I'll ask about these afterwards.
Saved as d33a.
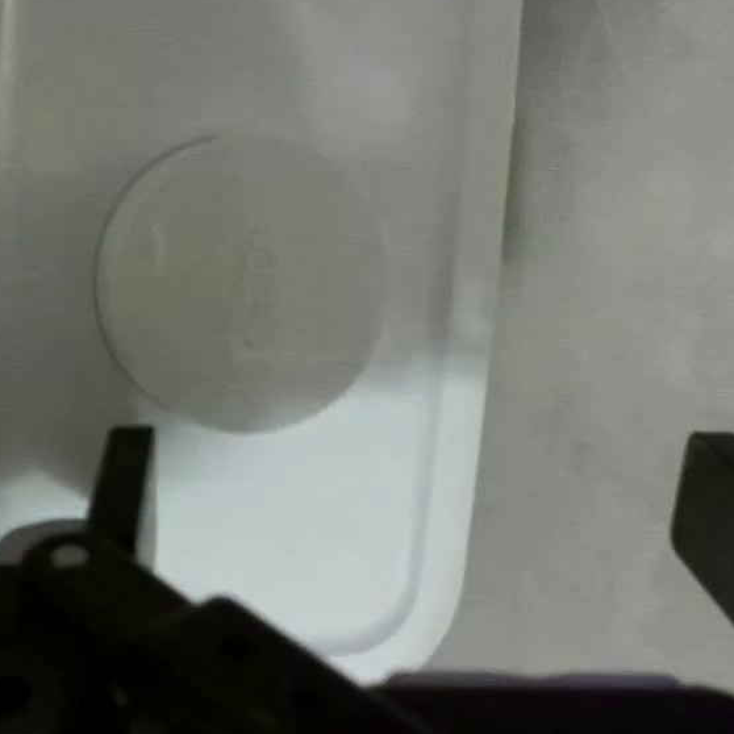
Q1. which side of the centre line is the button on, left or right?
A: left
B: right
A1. A: left

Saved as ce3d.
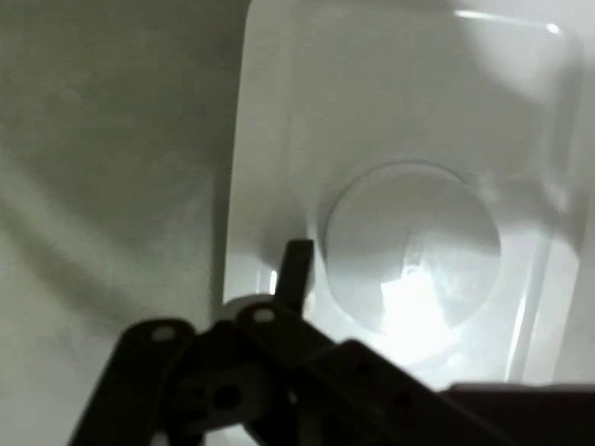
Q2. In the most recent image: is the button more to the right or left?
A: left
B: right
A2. B: right

